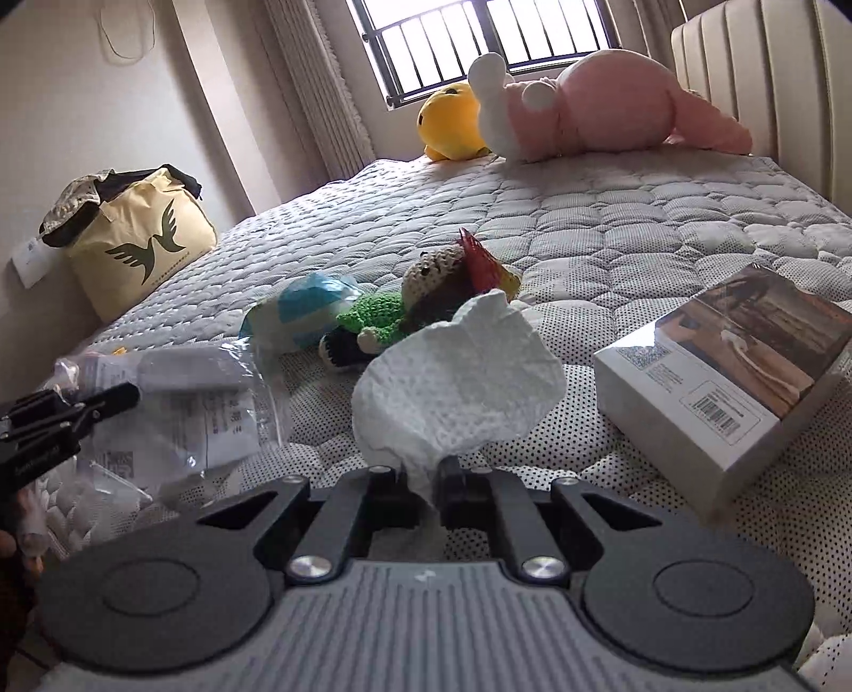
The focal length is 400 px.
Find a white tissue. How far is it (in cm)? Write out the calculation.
Pixel: (472, 380)
Endpoints: (363, 454), (538, 337)
Apparent size = sqrt((538 - 363)^2 + (454 - 337)^2) = 211 px
Physical size: about 6.3 cm
Depth = focal length * physical size / apparent size = 400 * 6.3 / 211 = 11.9 cm
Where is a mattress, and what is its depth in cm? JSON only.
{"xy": [611, 239], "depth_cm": 32.0}
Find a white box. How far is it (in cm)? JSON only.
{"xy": [714, 385], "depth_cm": 12.0}
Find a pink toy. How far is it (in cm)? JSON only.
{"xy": [613, 99], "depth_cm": 51.3}
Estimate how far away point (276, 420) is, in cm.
24.4
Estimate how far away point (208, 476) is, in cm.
21.4
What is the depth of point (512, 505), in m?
0.076
